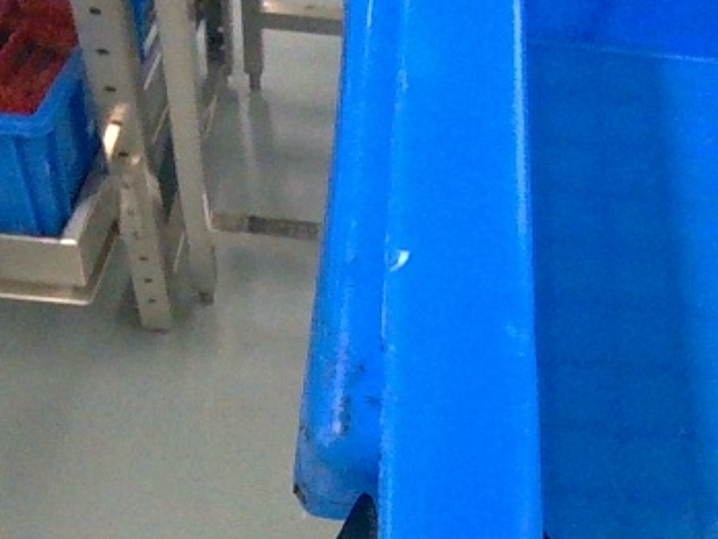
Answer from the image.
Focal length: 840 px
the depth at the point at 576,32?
29.4 centimetres
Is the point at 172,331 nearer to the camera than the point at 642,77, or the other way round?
the point at 642,77
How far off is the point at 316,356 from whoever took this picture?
9.8 centimetres
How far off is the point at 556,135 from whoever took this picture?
29.2 centimetres
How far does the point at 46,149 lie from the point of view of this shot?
92.0 centimetres
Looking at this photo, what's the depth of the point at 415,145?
9.2 centimetres
